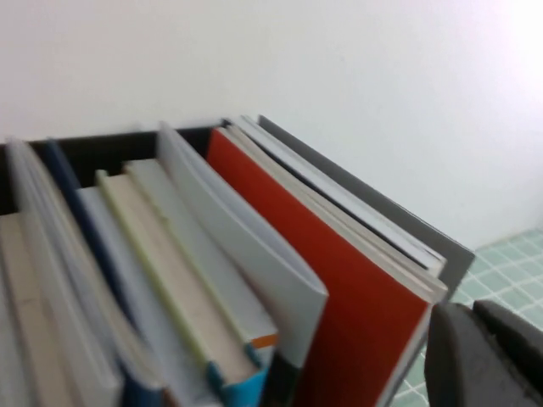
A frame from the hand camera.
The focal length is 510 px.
| shallower of the spot at column 524, row 129 and the red book at pixel column 339, row 281 | the red book at pixel column 339, row 281 |
| the spot at column 189, row 243 z-depth | 28.8 centimetres |
| the spot at column 123, row 251 distance to camera | 26.7 centimetres |
| nearer the camera, the spot at column 309, row 142 or the spot at column 93, row 29 | the spot at column 93, row 29 |
| the spot at column 206, row 236 depth value | 29.6 centimetres |
| Distance (the spot at column 189, row 243, the red book at pixel column 339, row 281) | 9.1 centimetres |
| distance camera to the spot at column 432, row 284 | 26.6 centimetres |
